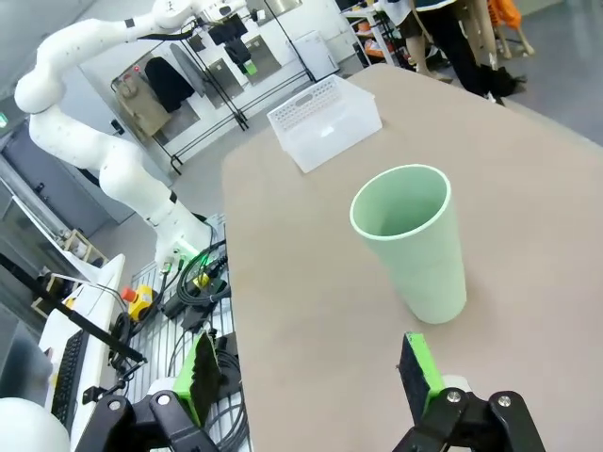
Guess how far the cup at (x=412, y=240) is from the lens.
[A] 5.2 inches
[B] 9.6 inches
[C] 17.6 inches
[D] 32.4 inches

B

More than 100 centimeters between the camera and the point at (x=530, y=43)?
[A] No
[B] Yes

B

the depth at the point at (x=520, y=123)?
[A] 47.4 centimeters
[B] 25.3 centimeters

A

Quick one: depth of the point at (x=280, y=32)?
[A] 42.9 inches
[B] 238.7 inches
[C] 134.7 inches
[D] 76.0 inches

C

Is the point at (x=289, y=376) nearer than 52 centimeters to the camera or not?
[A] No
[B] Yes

B

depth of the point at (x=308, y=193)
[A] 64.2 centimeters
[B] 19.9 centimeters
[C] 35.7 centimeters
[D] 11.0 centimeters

A

